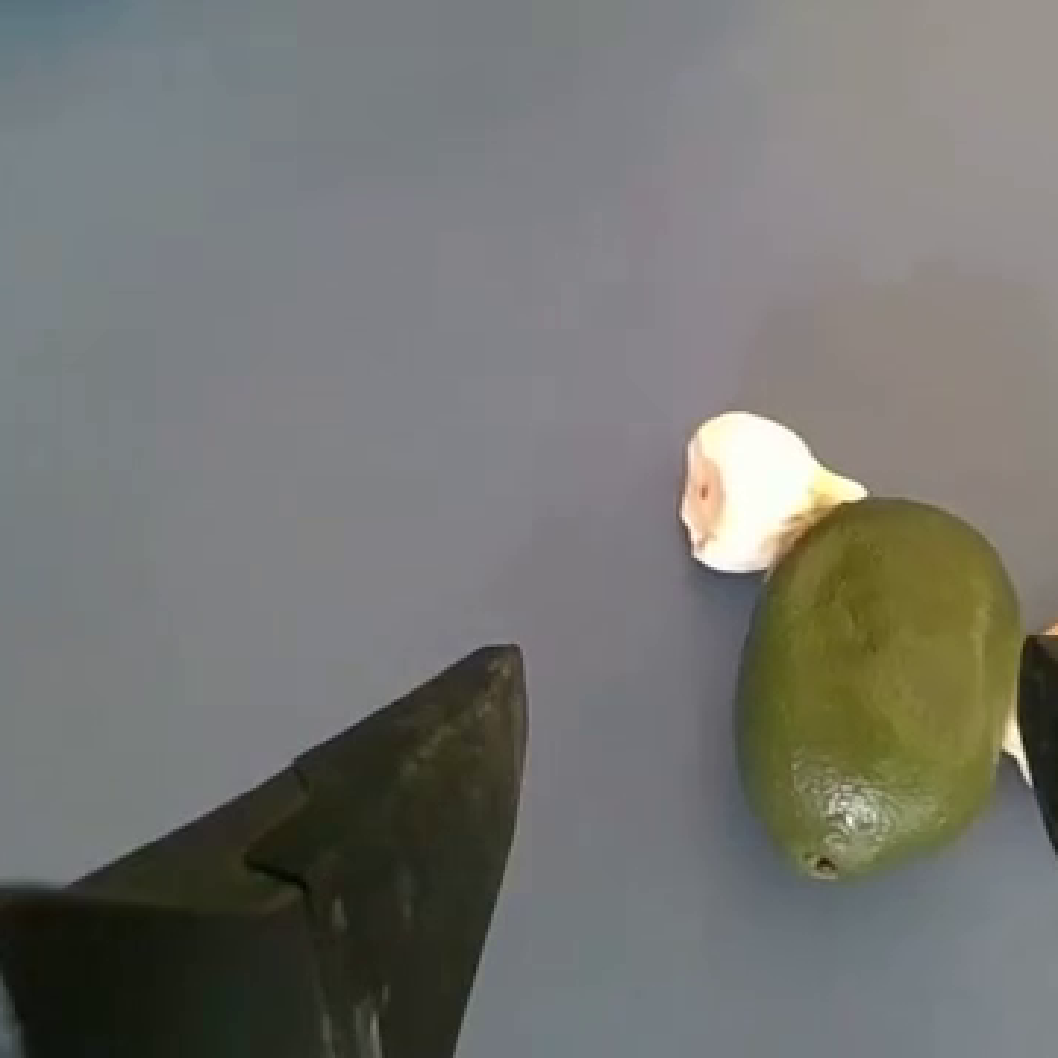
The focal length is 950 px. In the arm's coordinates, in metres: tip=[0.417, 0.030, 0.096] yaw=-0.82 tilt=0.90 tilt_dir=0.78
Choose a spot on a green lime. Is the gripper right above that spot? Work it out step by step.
Green lime: at (877, 683)
Where the gripper would land: (749, 827)
Offset right in the image ~ 0.021 m
Offset up in the image ~ 0.018 m
Image right, in the arm's axes = (cos(yaw), sin(yaw)) = (cos(-0.82), sin(-0.82)) = (0.682, -0.731)
Image up, in the arm's axes = (-sin(yaw), cos(yaw)) = (0.731, 0.682)
Move = offset right * image right + offset up * image up = 0.021 * (0.682, -0.731) + 0.018 * (0.731, 0.682) = (0.027, -0.003) m
New position = tip + move = (0.417, 0.030) + (0.027, -0.003) = (0.444, 0.027) m
Distance to move = sqrt(0.027**2 + (-0.003)**2) = 0.027 m
Lined up (within 0.02 m)? 0.027 >= 0.02, so no
